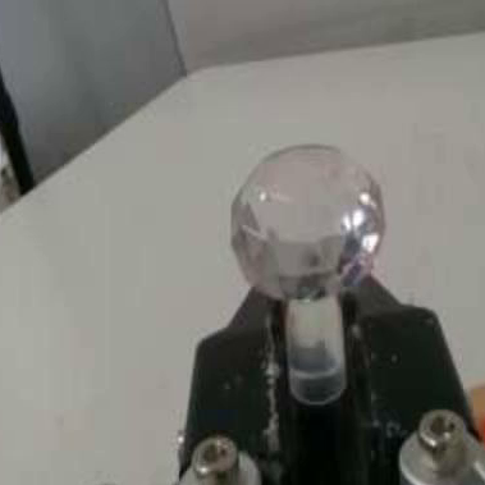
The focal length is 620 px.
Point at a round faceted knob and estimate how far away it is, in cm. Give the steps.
Pixel: (306, 210)
Edge pixels: (232, 222), (383, 222)
Size in the image = 383 - 232 = 151 px
Real size ≈ 2.6 cm
Depth = focal length · real size / size in the image = 620 · 2.6 / 151 = 10.7 cm
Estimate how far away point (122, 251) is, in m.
0.401
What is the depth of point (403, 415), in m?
0.094
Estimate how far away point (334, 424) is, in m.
0.109
